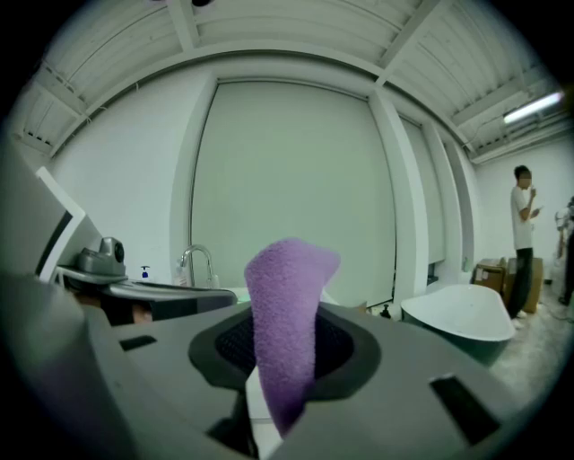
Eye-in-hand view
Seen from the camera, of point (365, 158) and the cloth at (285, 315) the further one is point (365, 158).
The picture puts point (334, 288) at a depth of 0.87 m.
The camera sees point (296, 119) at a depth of 0.87 m.
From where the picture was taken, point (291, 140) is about 0.86 m away.
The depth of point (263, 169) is 0.82 m.
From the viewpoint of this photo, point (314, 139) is 0.89 m away.
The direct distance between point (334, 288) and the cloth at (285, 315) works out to 0.93 m.
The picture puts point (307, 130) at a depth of 0.88 m.
